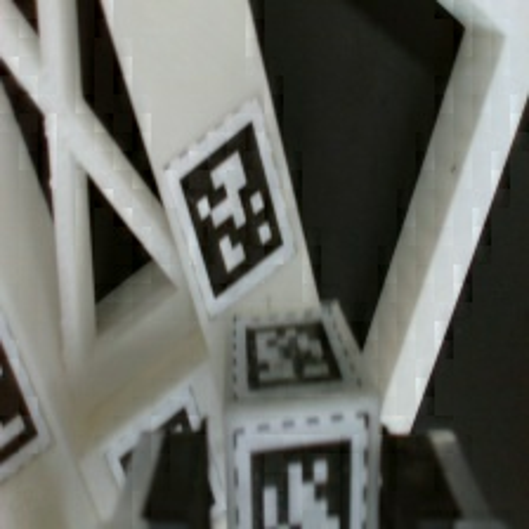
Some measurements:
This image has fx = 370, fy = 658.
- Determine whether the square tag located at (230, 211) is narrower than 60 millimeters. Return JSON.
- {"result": true}
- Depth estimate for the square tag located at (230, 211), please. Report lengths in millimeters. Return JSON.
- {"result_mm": 94}
